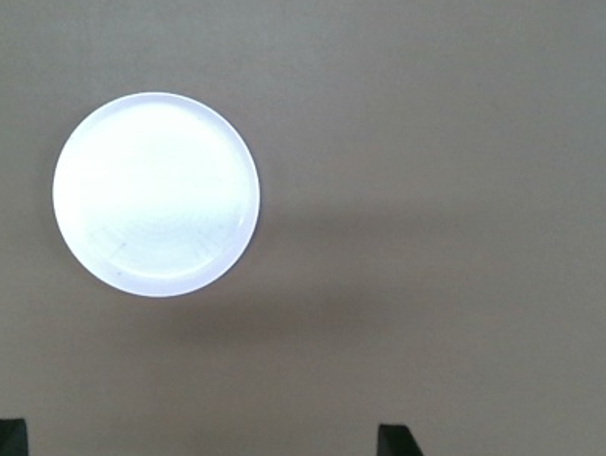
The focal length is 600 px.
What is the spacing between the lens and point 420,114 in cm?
55.9

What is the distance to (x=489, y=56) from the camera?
0.558 metres

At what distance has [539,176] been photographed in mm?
582

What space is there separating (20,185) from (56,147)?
0.161ft

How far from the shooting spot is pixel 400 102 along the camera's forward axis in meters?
0.555

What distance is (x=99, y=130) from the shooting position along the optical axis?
20.52 inches

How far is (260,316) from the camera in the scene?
57.2 centimetres

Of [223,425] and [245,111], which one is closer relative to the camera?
[245,111]

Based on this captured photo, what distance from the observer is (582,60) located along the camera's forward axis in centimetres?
56.9

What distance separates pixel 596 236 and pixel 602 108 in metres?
0.121

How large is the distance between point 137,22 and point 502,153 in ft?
1.165

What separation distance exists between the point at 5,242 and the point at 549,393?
551 millimetres

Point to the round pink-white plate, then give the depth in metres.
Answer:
[157,196], 0.541 metres

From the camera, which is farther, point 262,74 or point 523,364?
point 523,364

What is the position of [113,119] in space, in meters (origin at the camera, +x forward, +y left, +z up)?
(0.522, 0.171, 0.098)

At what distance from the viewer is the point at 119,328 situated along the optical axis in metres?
0.557

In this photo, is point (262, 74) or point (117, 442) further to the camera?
point (117, 442)

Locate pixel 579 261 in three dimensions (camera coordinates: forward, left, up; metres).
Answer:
(0.601, -0.265, -0.032)
